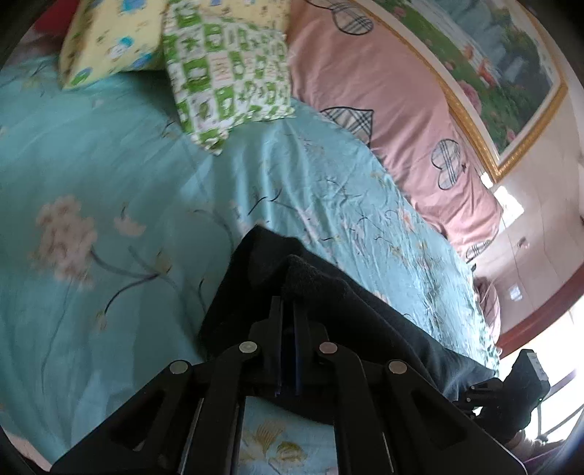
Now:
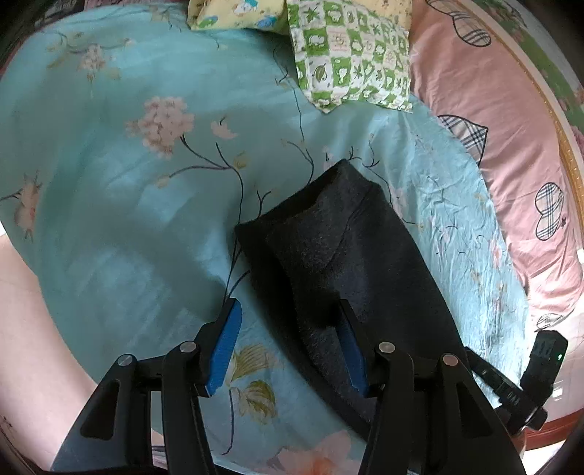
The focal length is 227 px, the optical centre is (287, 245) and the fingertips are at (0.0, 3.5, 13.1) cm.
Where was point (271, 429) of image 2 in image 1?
[309, 465]
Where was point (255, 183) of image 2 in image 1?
[186, 280]
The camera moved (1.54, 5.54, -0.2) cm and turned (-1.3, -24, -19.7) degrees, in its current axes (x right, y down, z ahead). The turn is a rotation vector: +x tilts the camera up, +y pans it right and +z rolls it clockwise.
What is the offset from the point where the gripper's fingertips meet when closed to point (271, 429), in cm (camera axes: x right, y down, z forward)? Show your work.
In image 1: (309, 465)
Lens distortion: too large to triangulate
Estimated depth ≈ 11.5 cm
Right of the camera ≈ -1.1 cm
Down from the camera ≈ 12.5 cm
From the fingertips = (right, down, depth) - fingertips = (-1.1, 12.5, 11.5) - (0.0, 3.5, 13.1) = (-1.1, 9.0, -1.6) cm
Is that point where the fingertips would close? no
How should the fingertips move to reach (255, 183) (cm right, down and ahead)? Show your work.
In image 1: (186, 280)
Lens distortion: small
Without the rotation = (186, 280) rotated by (1.3, 24, 19.7) degrees = (281, 255)
Shift in y = 255 - 183 = 72 px
Pixels from centre = 255 - 245 = 10 px
Depth = (focal length · move down - pixels from centre · move ahead) / shift = (227 · 5.54 - 10 · (-0.2)) / 72 = (1257.58 - (-2)) / 72 = 1259.58 / 72 = 17.5 cm
Right of the camera ≈ -2.6 cm
Down from the camera ≈ -4.9 cm
From the fingertips = (right, down, depth) - fingertips = (-2.6, -4.9, 17.5) - (0.0, 3.5, 13.1) = (-2.6, -8.4, 4.4) cm
Is that point where the fingertips would close? no
